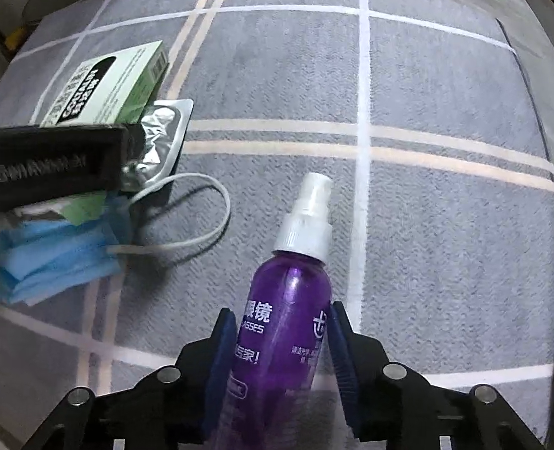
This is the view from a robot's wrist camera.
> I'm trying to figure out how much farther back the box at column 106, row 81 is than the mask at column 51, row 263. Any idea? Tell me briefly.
About 30 mm.
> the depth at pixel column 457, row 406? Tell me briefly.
Close to 63 mm.
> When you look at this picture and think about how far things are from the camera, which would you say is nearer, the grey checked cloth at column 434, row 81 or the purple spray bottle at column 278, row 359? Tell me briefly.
The purple spray bottle is nearer the lens.
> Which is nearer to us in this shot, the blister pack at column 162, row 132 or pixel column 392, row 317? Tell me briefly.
Pixel column 392, row 317 sits closer.
